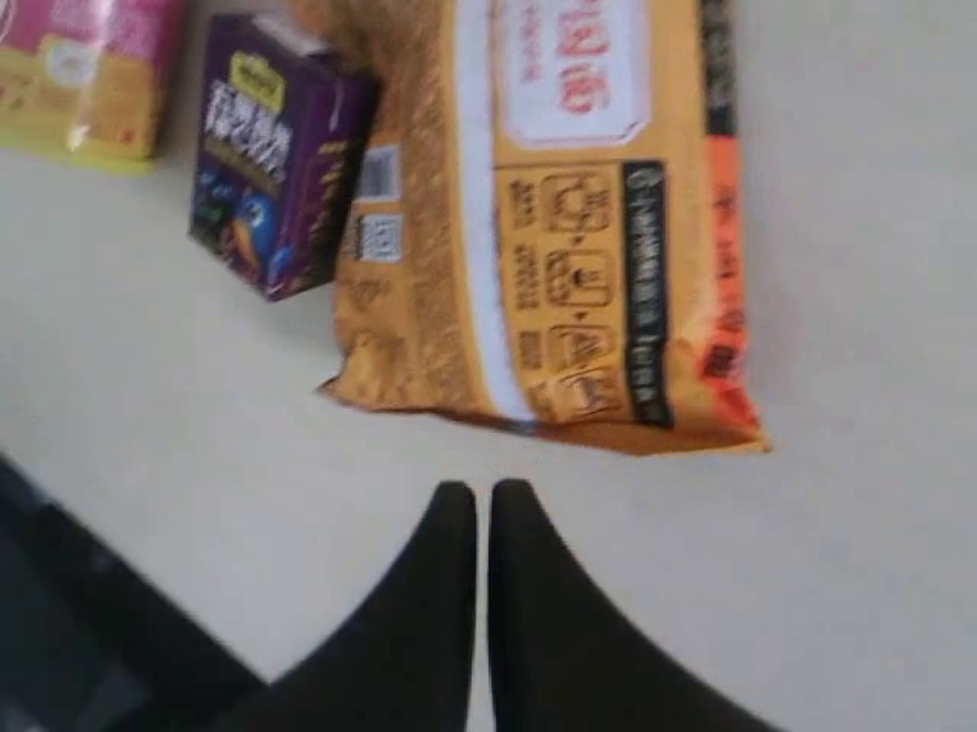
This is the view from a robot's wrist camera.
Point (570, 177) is 0.044 metres above the table.
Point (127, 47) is 0.043 metres above the table.
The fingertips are 0.134 metres off the table.
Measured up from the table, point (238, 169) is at 0.045 metres.
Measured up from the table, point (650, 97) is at 0.037 metres.
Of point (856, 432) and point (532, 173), point (856, 432) is lower.
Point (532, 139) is 0.046 metres above the table.
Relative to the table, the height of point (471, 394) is 0.041 metres.
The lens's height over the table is 0.236 metres.
